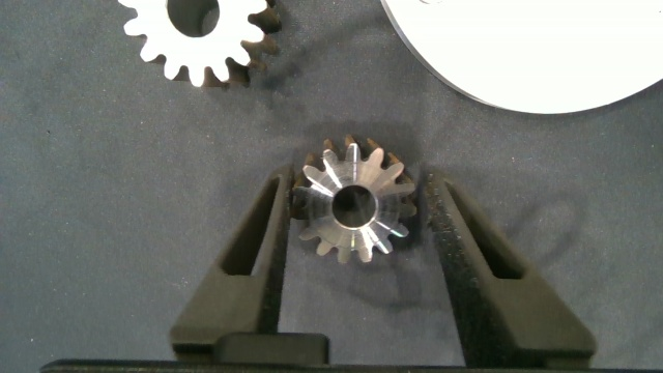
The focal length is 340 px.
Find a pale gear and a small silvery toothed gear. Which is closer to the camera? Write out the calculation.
Pale gear: pixel (197, 52), depth ≈ 9.9 cm
Small silvery toothed gear: pixel (357, 203), depth ≈ 12.6 cm
Comparison: 9.9 < 12.6
Closer to the camera: pale gear
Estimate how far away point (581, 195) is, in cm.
14.0
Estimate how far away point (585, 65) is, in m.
0.116
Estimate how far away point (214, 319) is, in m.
0.067
